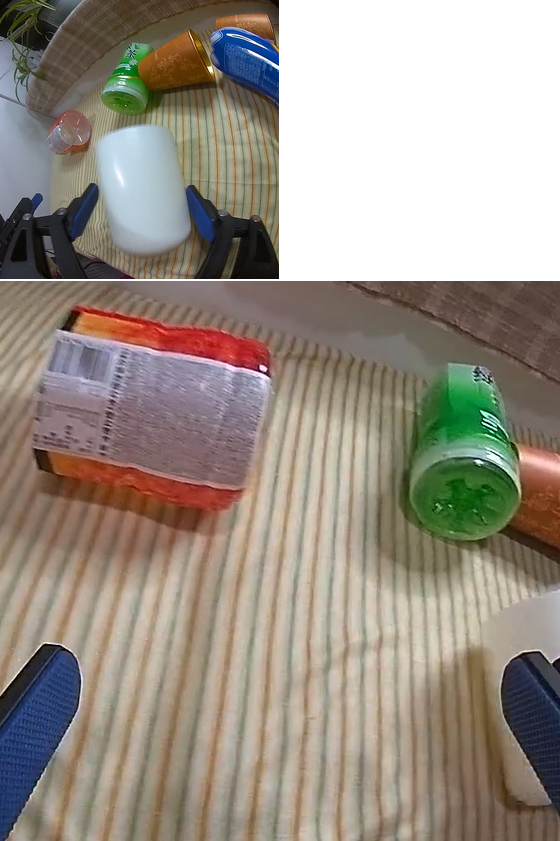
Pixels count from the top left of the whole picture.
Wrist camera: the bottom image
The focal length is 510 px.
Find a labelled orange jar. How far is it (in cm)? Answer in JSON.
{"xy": [153, 420], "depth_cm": 19.5}
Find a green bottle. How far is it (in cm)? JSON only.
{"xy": [463, 466], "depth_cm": 26.3}
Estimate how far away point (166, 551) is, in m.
0.233
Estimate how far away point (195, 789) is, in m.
0.172
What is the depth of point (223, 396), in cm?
19.9
